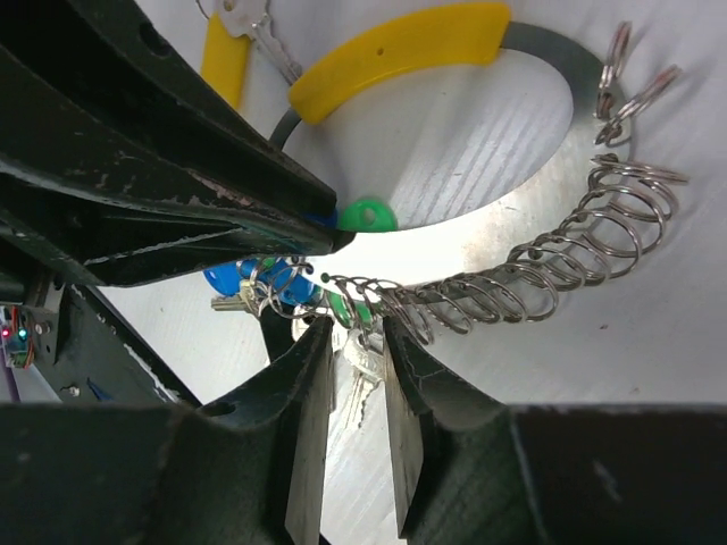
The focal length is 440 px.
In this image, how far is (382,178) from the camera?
0.531ft

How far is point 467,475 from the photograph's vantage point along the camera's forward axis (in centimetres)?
4.5

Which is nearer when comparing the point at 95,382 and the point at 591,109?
the point at 591,109

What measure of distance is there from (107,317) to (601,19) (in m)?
0.315

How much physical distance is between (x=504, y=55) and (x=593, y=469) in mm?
130

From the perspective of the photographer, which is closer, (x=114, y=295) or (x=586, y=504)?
(x=586, y=504)

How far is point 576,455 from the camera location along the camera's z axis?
0.103ft

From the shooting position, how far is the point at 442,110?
5.70 inches

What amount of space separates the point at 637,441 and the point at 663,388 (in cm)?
11.7

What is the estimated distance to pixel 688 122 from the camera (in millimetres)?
111

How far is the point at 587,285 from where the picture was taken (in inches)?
5.17

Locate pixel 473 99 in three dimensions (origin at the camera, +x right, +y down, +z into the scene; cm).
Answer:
(3.4, -5.5, 13.9)

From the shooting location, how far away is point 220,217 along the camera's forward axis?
0.123 metres

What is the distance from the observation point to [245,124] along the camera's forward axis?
0.134 metres

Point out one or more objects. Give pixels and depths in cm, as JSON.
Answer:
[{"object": "silver key", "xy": [360, 363], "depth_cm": 18.4}]

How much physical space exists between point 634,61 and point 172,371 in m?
0.270

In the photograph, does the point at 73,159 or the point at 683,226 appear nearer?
the point at 73,159

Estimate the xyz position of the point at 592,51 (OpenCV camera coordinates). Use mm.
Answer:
(62, -60, 119)
